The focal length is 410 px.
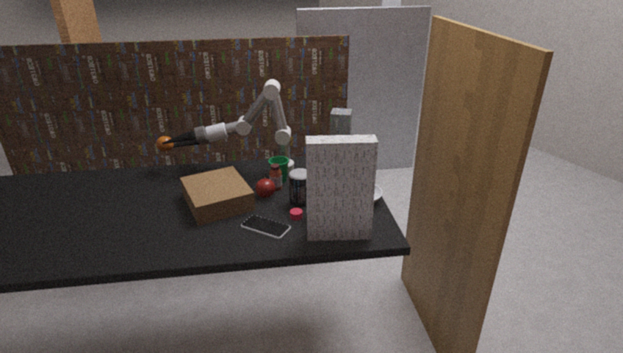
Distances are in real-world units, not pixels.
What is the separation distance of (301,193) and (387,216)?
282 mm

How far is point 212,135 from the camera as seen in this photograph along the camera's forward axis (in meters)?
1.53

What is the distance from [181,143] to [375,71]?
164.8cm

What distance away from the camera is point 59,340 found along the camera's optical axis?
1774 millimetres

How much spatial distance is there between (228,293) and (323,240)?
1003 mm

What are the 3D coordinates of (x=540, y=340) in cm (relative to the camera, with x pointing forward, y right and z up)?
(175.6, 97.0, -69.3)

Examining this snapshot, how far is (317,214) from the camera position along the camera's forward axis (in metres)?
1.15

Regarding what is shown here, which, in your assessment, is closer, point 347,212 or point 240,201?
point 347,212

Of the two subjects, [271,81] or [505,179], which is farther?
[271,81]

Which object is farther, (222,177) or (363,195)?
(222,177)

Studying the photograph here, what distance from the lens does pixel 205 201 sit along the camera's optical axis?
1.26m

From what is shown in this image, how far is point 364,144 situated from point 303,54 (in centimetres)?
87.7

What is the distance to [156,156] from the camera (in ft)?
6.30

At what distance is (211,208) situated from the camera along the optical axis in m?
1.26

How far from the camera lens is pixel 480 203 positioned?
4.167ft

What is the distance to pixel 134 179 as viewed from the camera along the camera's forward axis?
1536 millimetres

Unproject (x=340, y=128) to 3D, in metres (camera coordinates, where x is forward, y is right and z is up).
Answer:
(1.547, 0.108, 0.180)
